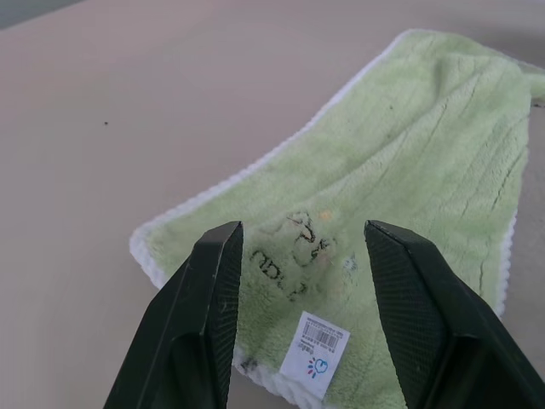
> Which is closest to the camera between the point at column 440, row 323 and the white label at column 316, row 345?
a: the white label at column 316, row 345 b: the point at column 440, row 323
b
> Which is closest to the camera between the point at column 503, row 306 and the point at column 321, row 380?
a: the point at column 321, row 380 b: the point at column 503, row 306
a
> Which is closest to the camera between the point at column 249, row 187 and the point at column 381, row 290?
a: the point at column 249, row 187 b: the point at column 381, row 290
b
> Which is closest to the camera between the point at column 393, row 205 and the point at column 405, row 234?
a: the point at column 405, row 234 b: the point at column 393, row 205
a
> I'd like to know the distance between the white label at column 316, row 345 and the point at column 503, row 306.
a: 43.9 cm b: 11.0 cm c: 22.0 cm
b
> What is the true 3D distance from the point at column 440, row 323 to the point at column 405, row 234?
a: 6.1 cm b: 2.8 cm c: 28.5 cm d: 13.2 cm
b
